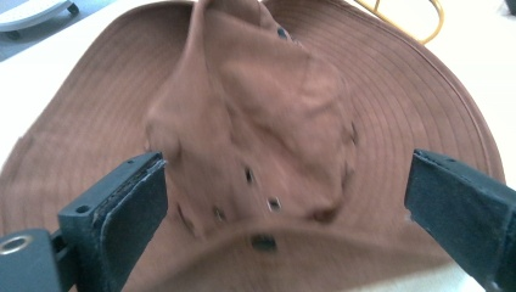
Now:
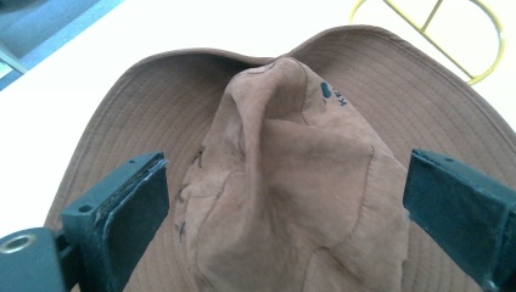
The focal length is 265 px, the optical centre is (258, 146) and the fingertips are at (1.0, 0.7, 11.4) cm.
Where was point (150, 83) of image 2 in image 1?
[135, 34]
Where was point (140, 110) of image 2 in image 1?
[125, 57]
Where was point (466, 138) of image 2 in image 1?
[407, 75]
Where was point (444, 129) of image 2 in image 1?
[389, 71]
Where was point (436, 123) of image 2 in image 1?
[382, 68]
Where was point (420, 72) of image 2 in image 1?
[368, 30]
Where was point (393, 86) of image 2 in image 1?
[346, 44]
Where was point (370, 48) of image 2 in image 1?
[325, 14]
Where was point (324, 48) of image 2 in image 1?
[287, 14]
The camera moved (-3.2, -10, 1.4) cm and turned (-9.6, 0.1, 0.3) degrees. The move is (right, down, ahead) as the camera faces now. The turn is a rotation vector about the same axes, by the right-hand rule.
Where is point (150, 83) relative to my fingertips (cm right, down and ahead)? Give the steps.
Same point in image 1: (135, 34)
Lens distortion: small
Without the rotation = (135, 34) rotated by (9.6, -0.1, -0.3) degrees = (122, -22)
Shift in y = -22 - 83 = -105 px
Pixels from centre = -22 - 146 = -168 px
Depth = (focal length · move down - pixels from centre · move ahead) / shift = (265 · (-10) - (-168) · 1.4) / (-105) = (-2650 - (-235.2)) / (-105) = -2414.8 / (-105) = 23.0 cm
Right of the camera = (x - centre x) · depth / focal length = (150 - 258) · 23.0 / 265 = -9.4 cm
Down from the camera = (y - centre y) · depth / focal length = (83 - 146) · 23.0 / 265 = -5.5 cm
Offset = (right, down, depth) - fingertips = (-9.4, -5.5, 23.0) - (1.0, 0.7, 11.4) = (-10.4, -6.2, 11.6) cm
If I closed now, would that point be between the fingertips? no
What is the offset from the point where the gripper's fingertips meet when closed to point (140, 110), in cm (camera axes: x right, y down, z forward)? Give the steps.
Same point in image 1: (125, 57)
Lens distortion: small
Without the rotation = (125, 57) rotated by (9.6, -0.1, -0.3) degrees = (114, 5)
Shift in y = 5 - 110 = -105 px
Pixels from centre = 5 - 146 = -141 px
Depth = (focal length · move down - pixels from centre · move ahead) / shift = (265 · (-10) - (-141) · 1.4) / (-105) = (-2650 - (-197.4)) / (-105) = -2452.6 / (-105) = 23.4 cm
Right of the camera = (x - centre x) · depth / focal length = (140 - 258) · 23.4 / 265 = -10.4 cm
Down from the camera = (y - centre y) · depth / focal length = (110 - 146) · 23.4 / 265 = -3.2 cm
Offset = (right, down, depth) - fingertips = (-10.4, -3.2, 23.4) - (1.0, 0.7, 11.4) = (-11.4, -3.9, 12.0) cm
If I closed now, would that point be between the fingertips? no
